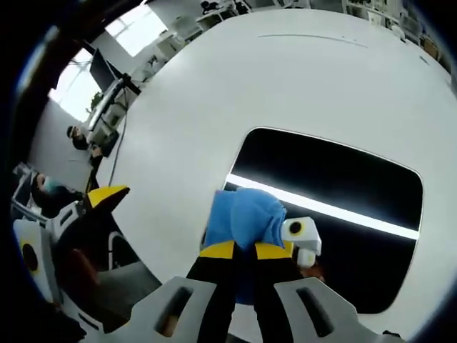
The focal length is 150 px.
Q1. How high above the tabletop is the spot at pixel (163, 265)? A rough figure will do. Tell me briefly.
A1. It's 0 centimeters up.

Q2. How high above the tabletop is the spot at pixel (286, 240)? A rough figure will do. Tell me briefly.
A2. It's 2 centimeters up.

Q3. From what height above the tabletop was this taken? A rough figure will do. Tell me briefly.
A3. The camera is at 14 centimeters.

